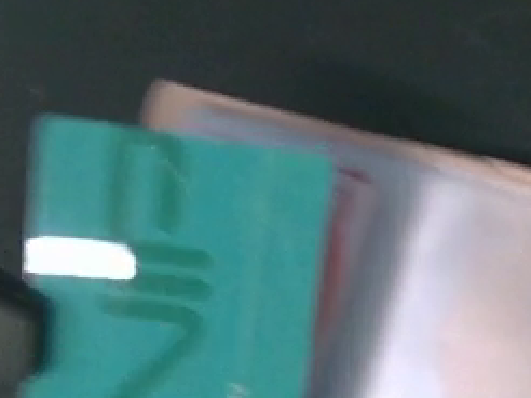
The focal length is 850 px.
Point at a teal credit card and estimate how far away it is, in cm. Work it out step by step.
Position in the image: (169, 247)
Opposite edges: (50, 327), (309, 360)
Apparent span = sqrt((309 - 50)**2 + (360 - 327)**2) = 261 px
Real span ~ 4.9 cm
Distance from the camera = focal length * real span / apparent span = 850 * 4.9 / 261 = 16.0 cm
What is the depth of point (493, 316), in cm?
16.5
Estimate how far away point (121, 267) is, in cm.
15.7
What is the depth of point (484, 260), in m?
0.168
